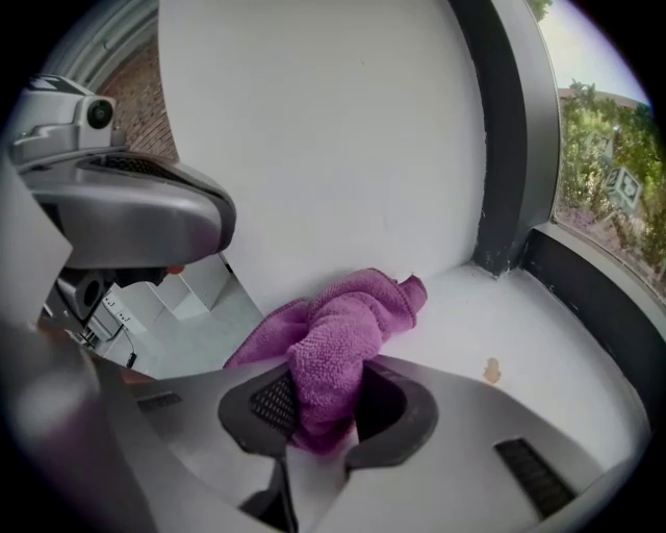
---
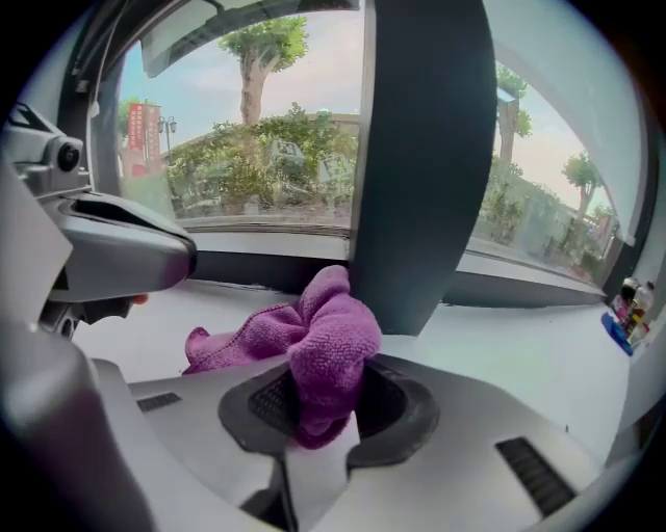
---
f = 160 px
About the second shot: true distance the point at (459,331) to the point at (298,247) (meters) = 0.202
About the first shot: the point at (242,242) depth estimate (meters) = 0.107
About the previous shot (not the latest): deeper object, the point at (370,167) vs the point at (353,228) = point at (353,228)
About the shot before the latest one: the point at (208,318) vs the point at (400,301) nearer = point at (400,301)
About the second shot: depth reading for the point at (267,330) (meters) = 0.101
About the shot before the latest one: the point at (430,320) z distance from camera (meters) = 0.118
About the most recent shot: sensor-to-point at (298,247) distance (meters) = 0.171
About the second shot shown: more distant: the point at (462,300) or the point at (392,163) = point at (462,300)
